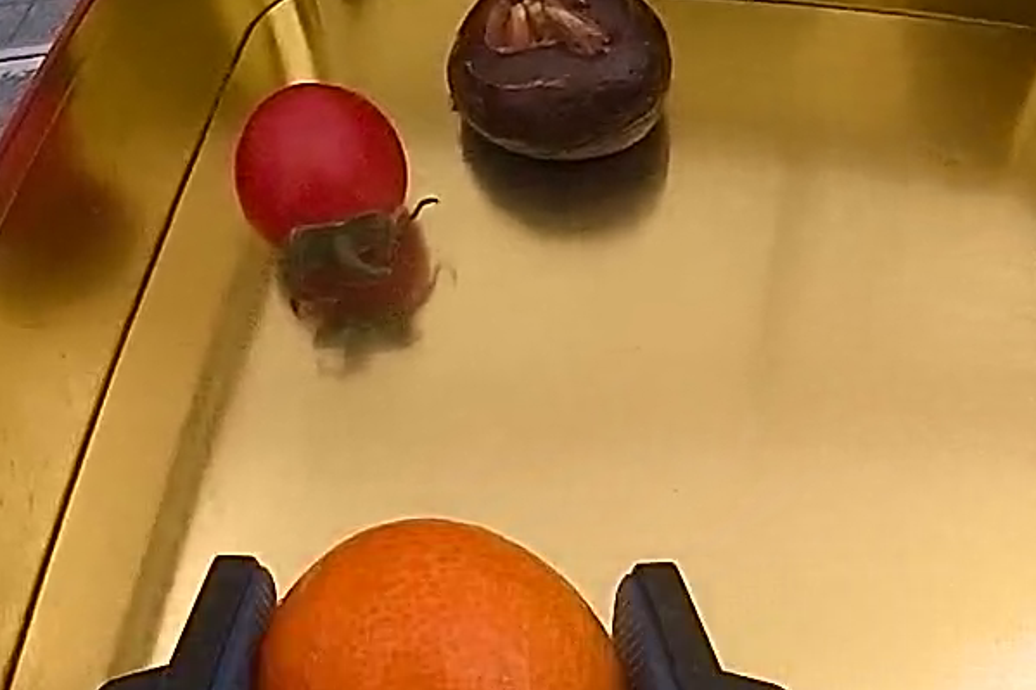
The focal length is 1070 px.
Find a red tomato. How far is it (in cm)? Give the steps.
Location: (315, 159)
Edge pixels: (236, 176), (399, 136)
Size in pixels = √((399 − 236)² + (176 − 136)²) = 168 px
Actual size ≈ 2.6 cm
Distance from the camera = focal length × actual size ÷ size in pixels = 1070 × 2.6 ÷ 168 = 16.6 cm
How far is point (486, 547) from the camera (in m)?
0.105
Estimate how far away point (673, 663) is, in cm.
9.5
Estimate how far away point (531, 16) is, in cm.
16.7
